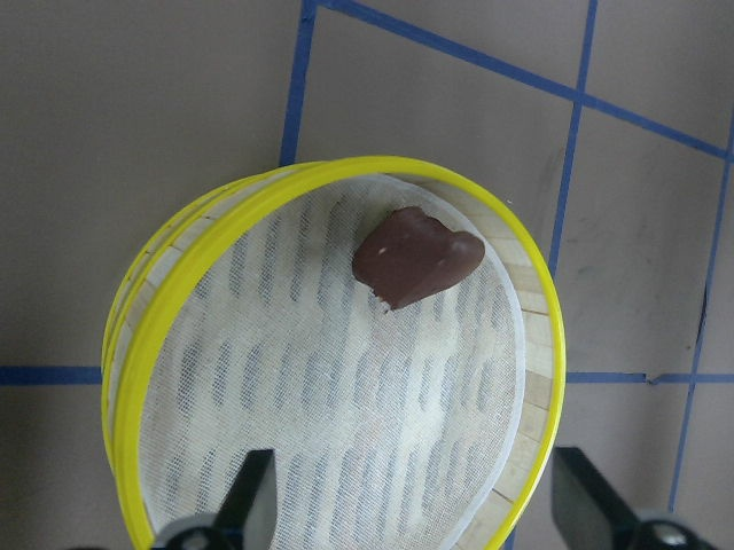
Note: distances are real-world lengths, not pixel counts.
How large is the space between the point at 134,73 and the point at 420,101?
182mm

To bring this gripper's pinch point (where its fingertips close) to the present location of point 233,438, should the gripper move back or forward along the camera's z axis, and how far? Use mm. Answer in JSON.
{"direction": "forward", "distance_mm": 78}

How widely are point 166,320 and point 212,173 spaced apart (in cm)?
14.2

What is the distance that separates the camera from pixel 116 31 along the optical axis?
275mm

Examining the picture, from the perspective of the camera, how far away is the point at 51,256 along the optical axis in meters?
0.272

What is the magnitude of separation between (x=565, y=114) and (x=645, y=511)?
414mm

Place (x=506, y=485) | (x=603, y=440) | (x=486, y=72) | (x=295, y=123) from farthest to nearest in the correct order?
(x=603, y=440), (x=486, y=72), (x=295, y=123), (x=506, y=485)

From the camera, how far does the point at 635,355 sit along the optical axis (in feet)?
1.685

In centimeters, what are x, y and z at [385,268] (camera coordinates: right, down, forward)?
(0.7, -0.3, 25.7)

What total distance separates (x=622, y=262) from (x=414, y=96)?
0.858 feet

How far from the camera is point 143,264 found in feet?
0.851

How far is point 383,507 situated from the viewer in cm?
28.2

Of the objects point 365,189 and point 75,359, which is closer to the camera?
point 365,189

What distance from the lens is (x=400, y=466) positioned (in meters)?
0.285

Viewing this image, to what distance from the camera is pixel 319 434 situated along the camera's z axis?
0.852 feet

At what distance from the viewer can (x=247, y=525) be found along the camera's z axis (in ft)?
0.362

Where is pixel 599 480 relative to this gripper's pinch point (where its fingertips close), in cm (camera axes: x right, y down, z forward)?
(4.2, -0.9, -3.5)

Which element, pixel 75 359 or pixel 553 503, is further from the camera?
pixel 75 359

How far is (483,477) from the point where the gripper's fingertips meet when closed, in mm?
166

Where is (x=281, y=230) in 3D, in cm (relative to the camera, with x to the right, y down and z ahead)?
(-4.1, -1.9, 23.9)

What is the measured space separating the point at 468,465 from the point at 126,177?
24.9cm

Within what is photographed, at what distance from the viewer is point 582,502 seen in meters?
0.120

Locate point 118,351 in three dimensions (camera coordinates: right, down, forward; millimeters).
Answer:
(-101, 31, 211)

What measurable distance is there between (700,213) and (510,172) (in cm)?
26.0

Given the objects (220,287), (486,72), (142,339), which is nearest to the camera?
(142,339)

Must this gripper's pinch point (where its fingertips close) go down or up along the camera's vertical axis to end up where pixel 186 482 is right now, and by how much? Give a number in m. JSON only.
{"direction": "down", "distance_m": 0.031}

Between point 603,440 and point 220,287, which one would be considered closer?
point 220,287
